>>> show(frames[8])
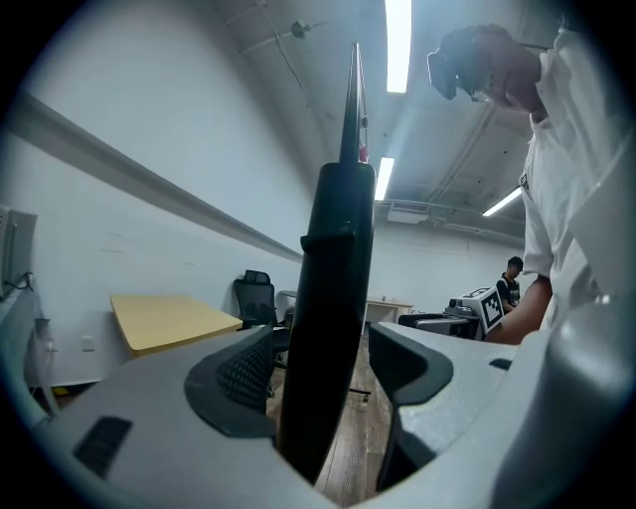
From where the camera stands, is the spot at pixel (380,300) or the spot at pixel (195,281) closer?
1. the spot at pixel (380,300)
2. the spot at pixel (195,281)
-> 2.
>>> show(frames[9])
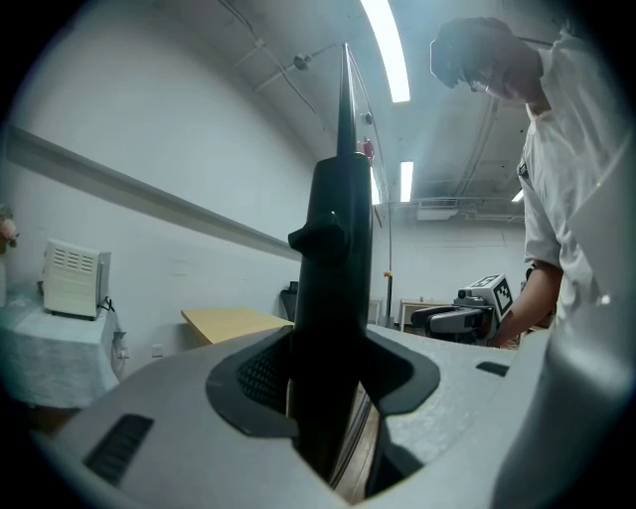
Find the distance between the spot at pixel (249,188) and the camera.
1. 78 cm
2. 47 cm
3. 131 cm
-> 3.
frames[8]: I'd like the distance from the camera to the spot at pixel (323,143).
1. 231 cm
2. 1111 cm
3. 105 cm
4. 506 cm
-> 1.
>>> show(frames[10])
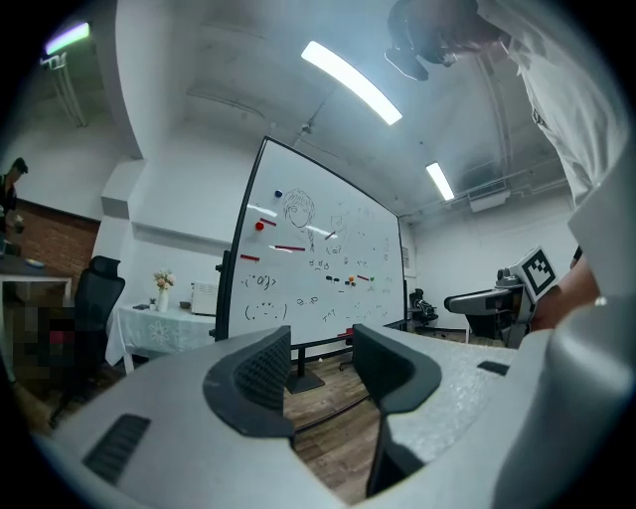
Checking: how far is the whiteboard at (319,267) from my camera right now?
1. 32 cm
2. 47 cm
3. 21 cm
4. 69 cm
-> 4.
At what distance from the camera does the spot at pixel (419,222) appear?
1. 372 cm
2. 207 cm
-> 1.
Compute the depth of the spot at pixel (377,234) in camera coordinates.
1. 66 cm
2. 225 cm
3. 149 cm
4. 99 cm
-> 4.
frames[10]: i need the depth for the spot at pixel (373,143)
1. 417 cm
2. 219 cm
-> 2.
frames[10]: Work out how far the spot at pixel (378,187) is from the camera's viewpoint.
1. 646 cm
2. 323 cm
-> 2.
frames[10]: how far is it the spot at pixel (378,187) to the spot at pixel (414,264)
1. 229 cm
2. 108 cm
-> 1.
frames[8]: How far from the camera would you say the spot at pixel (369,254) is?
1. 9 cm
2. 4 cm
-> 1.
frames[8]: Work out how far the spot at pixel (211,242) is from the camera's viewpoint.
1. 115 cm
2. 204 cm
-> 1.
